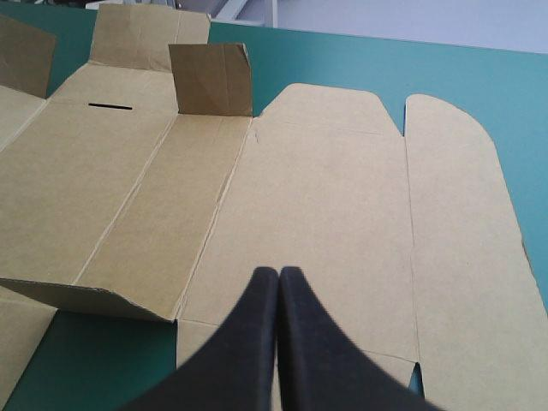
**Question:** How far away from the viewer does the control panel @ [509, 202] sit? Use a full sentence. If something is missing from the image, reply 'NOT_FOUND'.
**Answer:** NOT_FOUND

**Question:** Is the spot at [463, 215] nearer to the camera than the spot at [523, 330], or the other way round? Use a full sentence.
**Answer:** Out of the spot at [523, 330] and the spot at [463, 215], closest to the camera is the spot at [523, 330].

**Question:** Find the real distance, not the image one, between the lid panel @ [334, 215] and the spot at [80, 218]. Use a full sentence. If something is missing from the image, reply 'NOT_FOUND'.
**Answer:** In the real scene, the lid panel @ [334, 215] and the spot at [80, 218] are separated by 243 mm, point to point.

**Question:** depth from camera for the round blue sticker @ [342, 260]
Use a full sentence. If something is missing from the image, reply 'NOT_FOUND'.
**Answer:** NOT_FOUND

